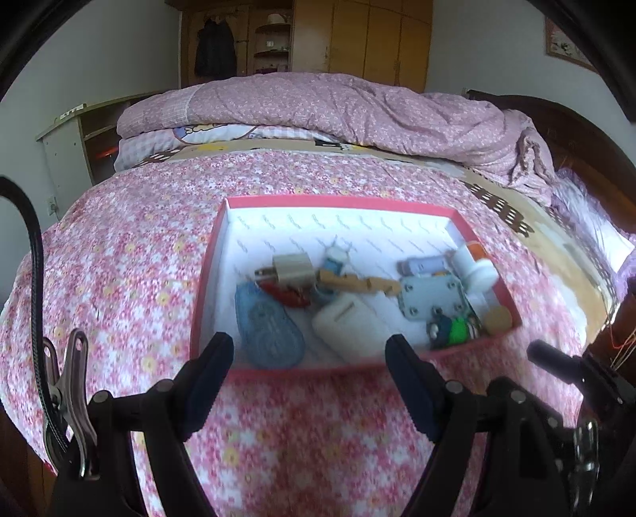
Of the surface at [116, 162] and the surface at [361, 418], nearest the camera position is the surface at [361, 418].
From the surface at [361, 418] to the surface at [297, 440] it is 4.6 centimeters.
In camera coordinates, the surface at [358, 140] has a depth of 64.3 centimeters.
